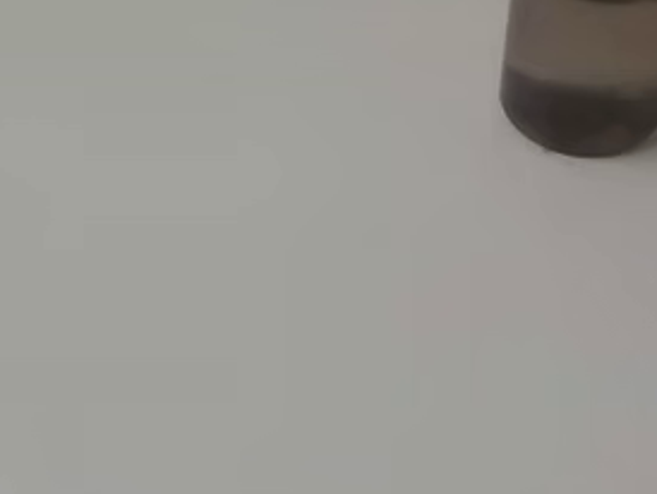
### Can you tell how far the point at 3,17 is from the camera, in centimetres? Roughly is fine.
Around 54 centimetres.

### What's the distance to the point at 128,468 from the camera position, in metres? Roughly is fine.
That's 0.38 metres.

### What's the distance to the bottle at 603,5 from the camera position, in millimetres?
It's 456 millimetres away.

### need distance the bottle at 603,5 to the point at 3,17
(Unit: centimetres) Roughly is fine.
Somewhere around 22 centimetres.

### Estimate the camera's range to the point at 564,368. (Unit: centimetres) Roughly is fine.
Approximately 41 centimetres.

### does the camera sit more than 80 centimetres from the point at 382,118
No.

